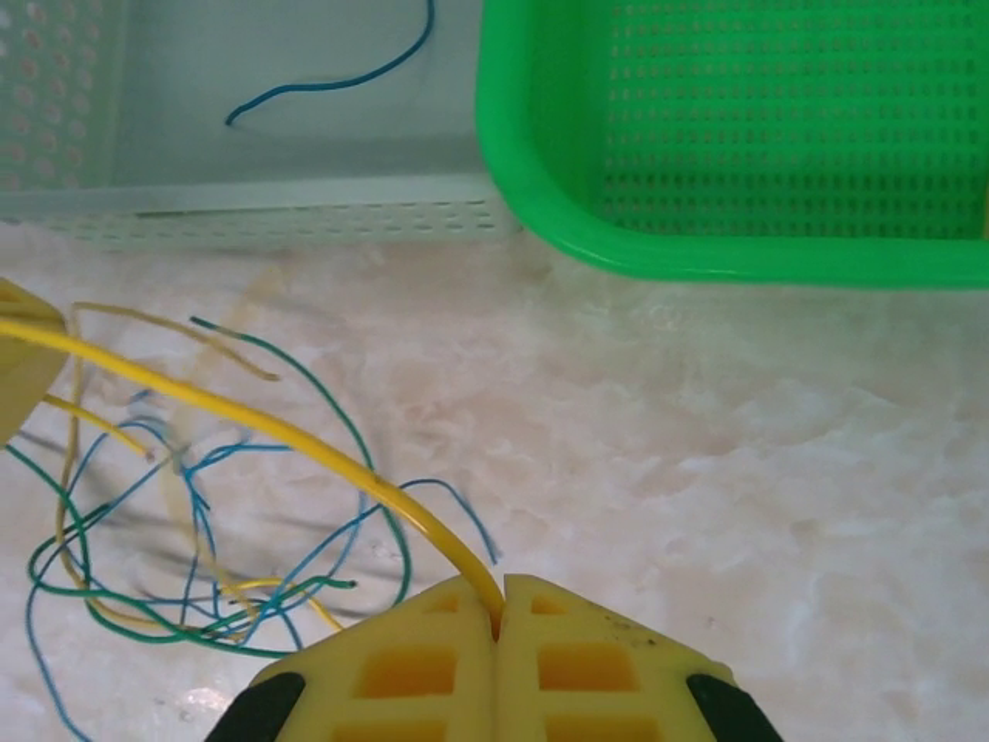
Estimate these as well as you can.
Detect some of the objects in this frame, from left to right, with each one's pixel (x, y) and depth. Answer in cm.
- white plastic basket: [113, 130]; 33.8 cm
- blue wire: [218, 455]; 30.6 cm
- green wire: [393, 521]; 28.9 cm
- green plastic basket: [791, 141]; 28.7 cm

